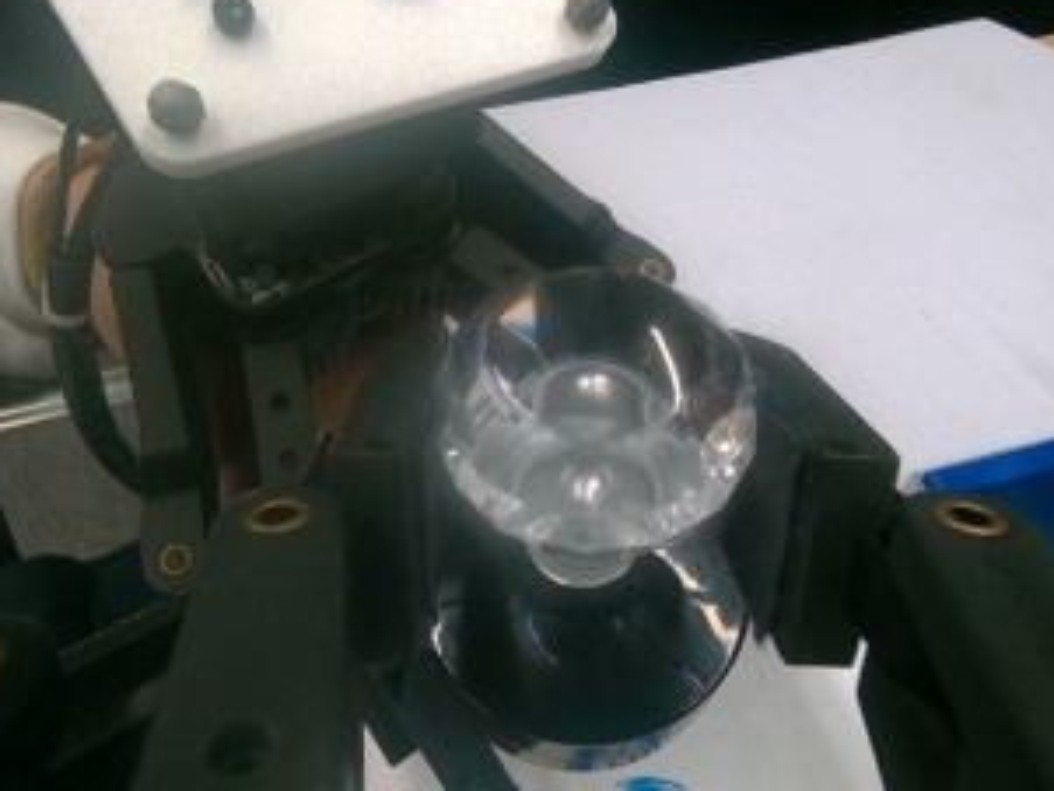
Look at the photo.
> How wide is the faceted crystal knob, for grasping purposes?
~3.2 centimetres
